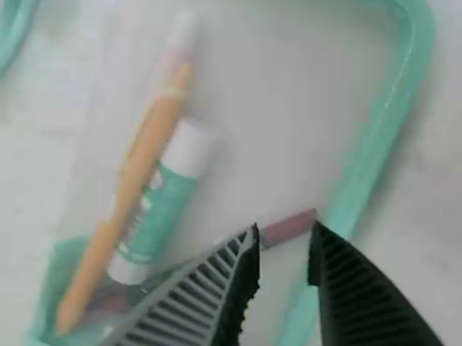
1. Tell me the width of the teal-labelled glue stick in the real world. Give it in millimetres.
22 millimeters.
